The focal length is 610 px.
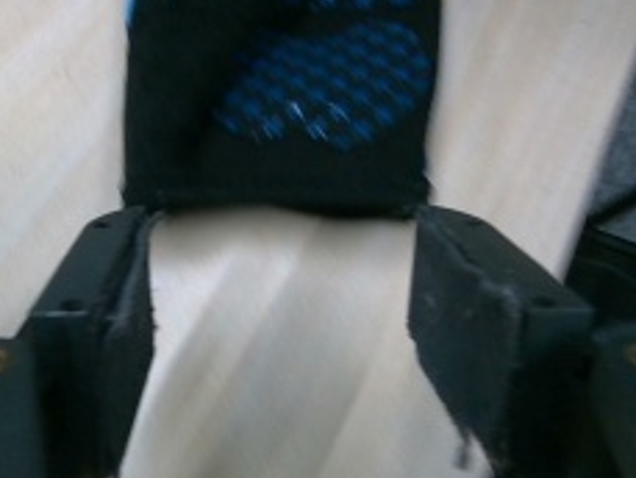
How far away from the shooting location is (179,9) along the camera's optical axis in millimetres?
142

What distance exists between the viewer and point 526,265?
84 mm

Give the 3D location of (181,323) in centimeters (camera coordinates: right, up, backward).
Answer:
(-2.9, -1.8, -12.6)

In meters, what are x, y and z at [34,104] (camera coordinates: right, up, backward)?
(-0.073, 0.035, -0.146)

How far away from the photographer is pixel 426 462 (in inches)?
4.73

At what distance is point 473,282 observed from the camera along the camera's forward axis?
0.272ft

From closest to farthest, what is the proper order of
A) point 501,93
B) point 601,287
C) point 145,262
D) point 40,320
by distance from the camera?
point 40,320 < point 145,262 < point 501,93 < point 601,287

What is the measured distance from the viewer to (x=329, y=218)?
5.53 inches

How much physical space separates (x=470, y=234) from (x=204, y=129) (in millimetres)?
66

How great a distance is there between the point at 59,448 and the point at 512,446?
5.5cm

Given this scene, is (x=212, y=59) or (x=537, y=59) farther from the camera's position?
(x=537, y=59)

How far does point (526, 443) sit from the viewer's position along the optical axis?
0.08 m

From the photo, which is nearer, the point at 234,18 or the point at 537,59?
the point at 234,18

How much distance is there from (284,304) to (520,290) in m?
0.06

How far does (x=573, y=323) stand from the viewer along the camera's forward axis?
7.3 cm

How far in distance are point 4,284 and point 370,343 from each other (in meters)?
0.08

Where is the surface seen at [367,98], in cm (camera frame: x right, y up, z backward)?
(1.1, 3.2, -13.7)

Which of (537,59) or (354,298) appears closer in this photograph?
(354,298)

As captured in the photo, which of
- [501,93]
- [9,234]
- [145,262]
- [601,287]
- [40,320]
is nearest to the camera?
[40,320]

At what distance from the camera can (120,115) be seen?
147 millimetres

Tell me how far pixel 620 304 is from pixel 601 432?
0.17 metres

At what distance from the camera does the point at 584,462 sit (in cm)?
7.4

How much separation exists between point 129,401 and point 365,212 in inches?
2.86
